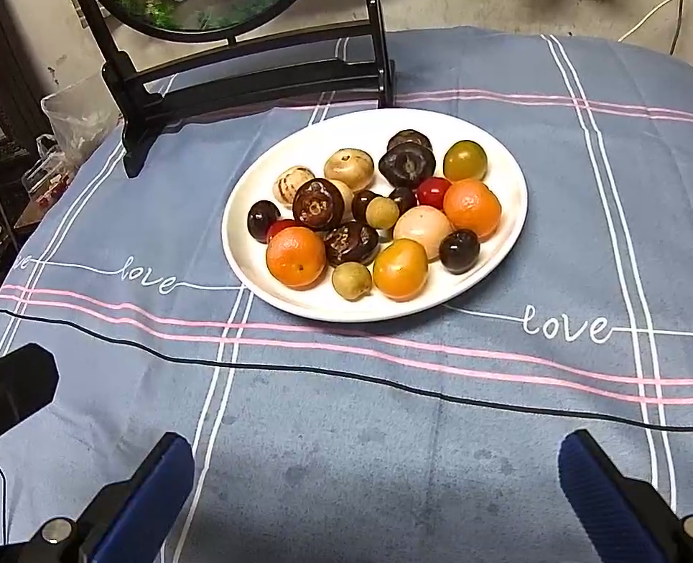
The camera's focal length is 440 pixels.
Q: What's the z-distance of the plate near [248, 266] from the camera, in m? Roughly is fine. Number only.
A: 0.35
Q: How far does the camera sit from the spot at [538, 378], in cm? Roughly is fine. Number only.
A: 26
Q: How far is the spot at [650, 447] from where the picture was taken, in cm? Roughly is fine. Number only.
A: 21
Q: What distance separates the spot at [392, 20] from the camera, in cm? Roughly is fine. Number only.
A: 100
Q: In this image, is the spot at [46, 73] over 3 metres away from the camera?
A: No
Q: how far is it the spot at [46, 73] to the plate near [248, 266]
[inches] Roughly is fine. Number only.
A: 62
